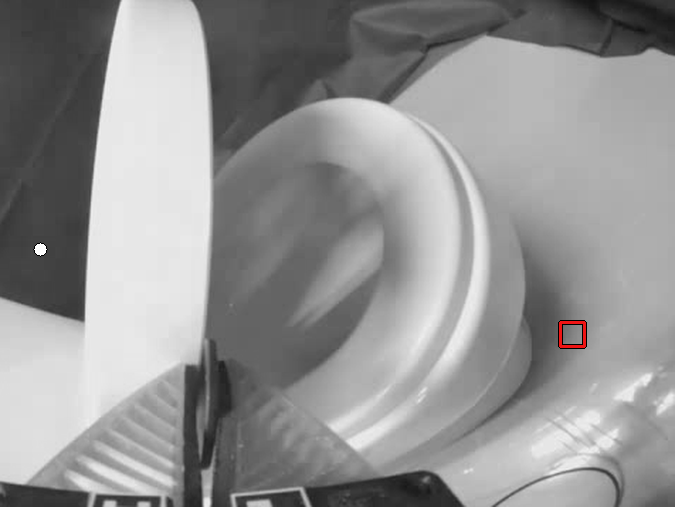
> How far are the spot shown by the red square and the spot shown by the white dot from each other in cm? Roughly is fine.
Straight line: 111 centimeters.
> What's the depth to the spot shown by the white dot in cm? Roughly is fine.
Its depth is about 94 centimeters.
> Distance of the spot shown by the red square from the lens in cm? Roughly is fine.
55 centimeters or so.
